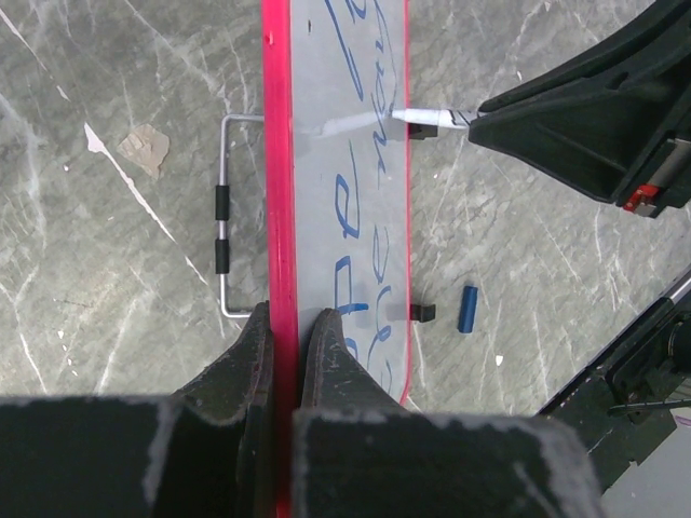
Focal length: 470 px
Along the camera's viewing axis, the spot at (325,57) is 15.1 centimetres out.
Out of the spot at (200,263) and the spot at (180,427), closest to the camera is the spot at (180,427).
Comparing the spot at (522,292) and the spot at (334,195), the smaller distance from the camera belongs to the spot at (334,195).
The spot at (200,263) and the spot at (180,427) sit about 32.5 centimetres from each other.
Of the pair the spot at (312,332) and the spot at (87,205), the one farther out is the spot at (87,205).
